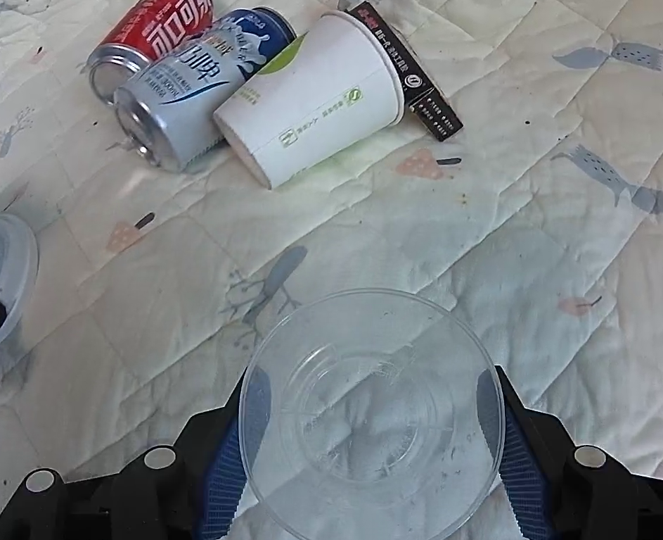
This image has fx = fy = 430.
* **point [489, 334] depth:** 19.0cm.
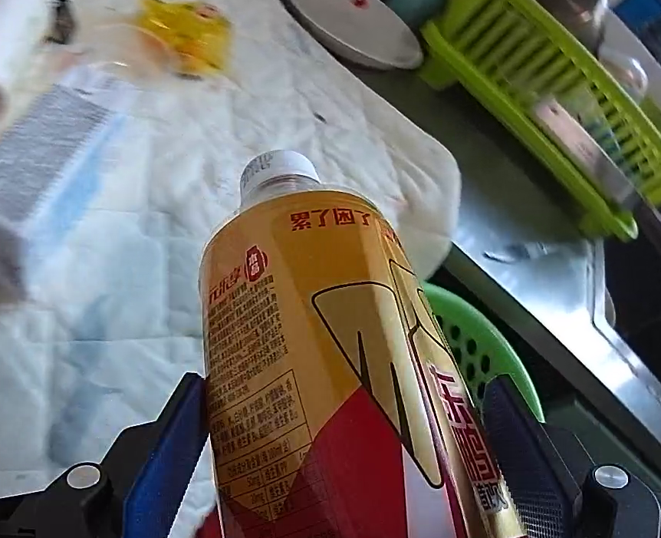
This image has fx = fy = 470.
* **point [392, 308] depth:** 10.3cm.
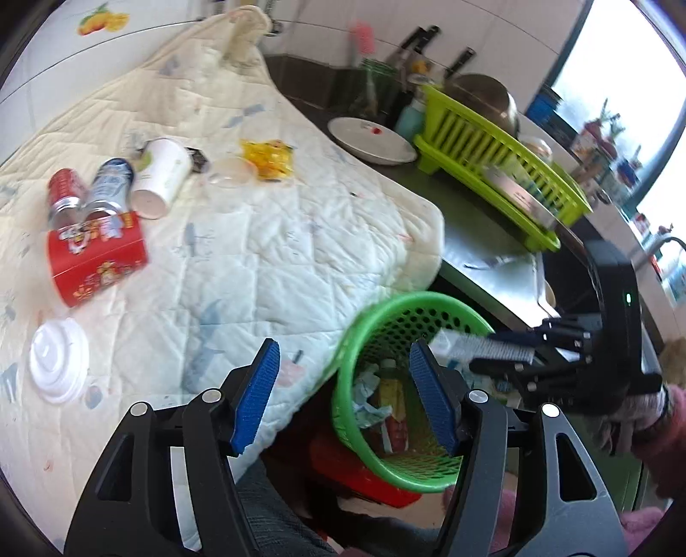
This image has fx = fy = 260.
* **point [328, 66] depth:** 50.4cm.
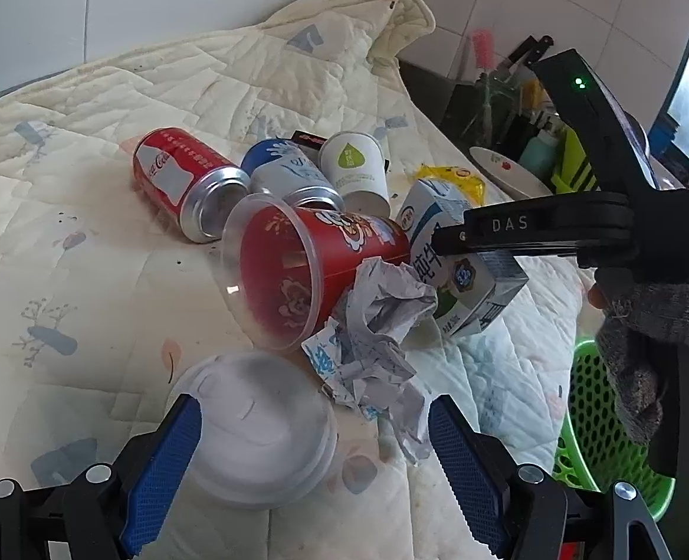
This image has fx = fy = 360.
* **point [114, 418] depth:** 15.6cm.
